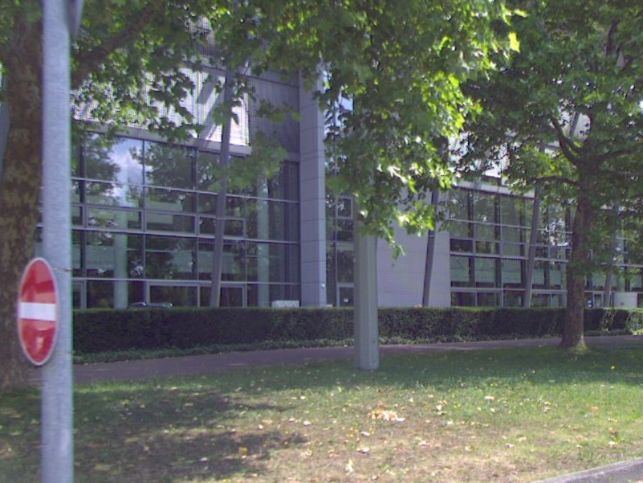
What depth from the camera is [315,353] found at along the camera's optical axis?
20.5m

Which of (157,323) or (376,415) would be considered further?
(157,323)

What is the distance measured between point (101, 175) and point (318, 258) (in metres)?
12.0

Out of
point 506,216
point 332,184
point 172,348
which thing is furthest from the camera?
point 506,216

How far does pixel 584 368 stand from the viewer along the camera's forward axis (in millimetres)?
14980

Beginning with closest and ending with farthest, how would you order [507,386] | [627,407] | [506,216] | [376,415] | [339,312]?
[376,415] → [627,407] → [507,386] → [339,312] → [506,216]

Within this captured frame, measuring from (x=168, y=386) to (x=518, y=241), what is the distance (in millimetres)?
41109

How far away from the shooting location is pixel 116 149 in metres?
35.3

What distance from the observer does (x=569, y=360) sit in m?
17.1

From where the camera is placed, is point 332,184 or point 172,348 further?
point 172,348

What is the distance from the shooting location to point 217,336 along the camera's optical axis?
71.0 feet

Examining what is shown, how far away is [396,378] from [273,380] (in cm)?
207

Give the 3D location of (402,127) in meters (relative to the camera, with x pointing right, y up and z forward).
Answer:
(0.87, 1.16, 8.53)

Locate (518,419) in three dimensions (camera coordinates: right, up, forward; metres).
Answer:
(2.32, -2.02, 9.17)

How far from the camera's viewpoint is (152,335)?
68.4 ft

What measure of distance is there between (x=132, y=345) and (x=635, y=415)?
45.9 feet

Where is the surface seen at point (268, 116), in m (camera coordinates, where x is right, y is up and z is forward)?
(-0.51, 1.17, 7.91)

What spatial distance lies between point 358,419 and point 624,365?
26.8 ft

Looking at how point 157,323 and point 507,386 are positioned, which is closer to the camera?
point 507,386

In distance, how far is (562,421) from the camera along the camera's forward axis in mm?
9017

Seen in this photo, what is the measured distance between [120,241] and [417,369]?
77.5ft

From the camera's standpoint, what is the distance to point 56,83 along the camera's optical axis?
4.69m

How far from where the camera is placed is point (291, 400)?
35.7 feet
